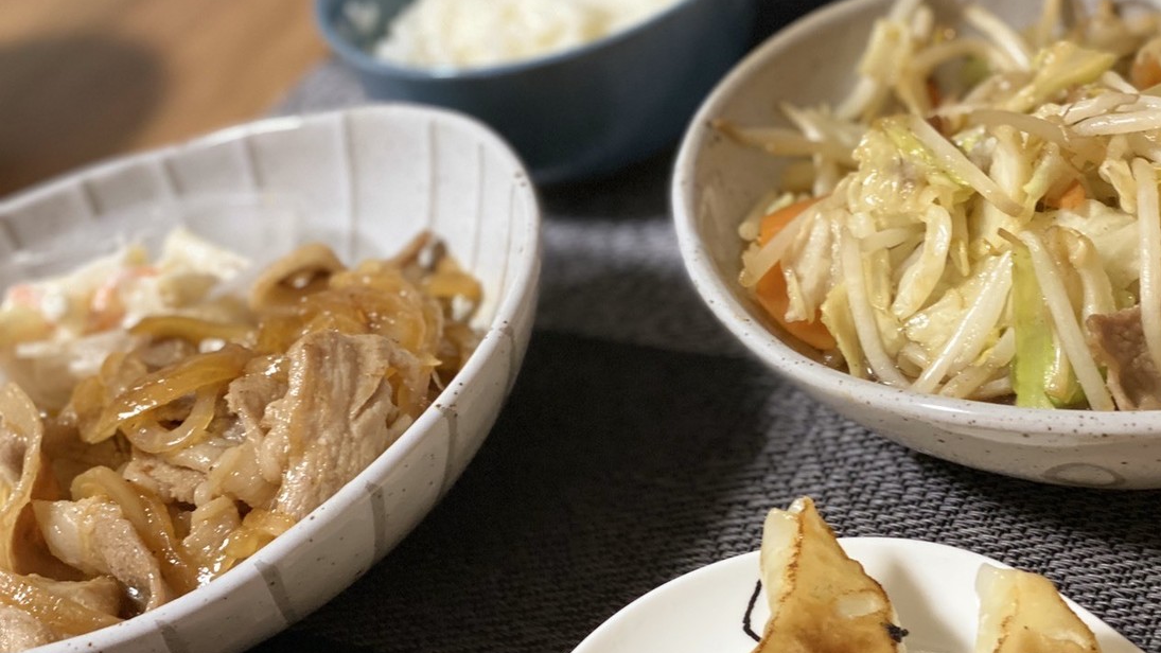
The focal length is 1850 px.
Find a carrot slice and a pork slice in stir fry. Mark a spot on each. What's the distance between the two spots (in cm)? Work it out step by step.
Carrot slice: pixel (779, 284), depth ≈ 46.4 cm
Pork slice in stir fry: pixel (335, 413), depth ≈ 42.9 cm
Gap in the image plane ≈ 11.0 cm
Depth gap = 46.4 − 42.9 = 3.5 cm
Distance = √(gap in the image plane² + depth gap²) = √(11.0² + 3.5²) = 11.5 cm
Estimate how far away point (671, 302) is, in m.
0.535
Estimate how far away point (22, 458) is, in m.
0.449
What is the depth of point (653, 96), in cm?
56.8
